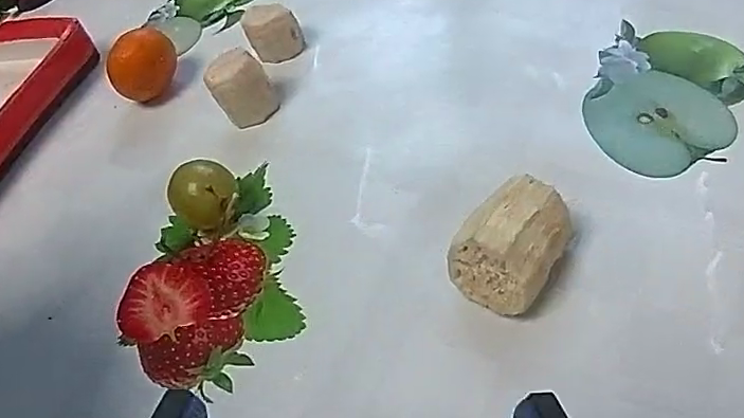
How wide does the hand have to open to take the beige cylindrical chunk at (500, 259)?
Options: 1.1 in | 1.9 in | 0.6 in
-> 1.1 in
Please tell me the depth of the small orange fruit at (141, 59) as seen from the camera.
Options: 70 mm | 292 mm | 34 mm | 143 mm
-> 292 mm
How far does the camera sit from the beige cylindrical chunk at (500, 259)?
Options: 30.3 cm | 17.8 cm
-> 17.8 cm
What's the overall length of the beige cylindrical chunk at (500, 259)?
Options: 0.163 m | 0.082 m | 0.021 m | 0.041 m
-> 0.041 m
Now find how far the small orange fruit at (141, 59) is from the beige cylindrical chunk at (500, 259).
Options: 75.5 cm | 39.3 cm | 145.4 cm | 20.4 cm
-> 20.4 cm
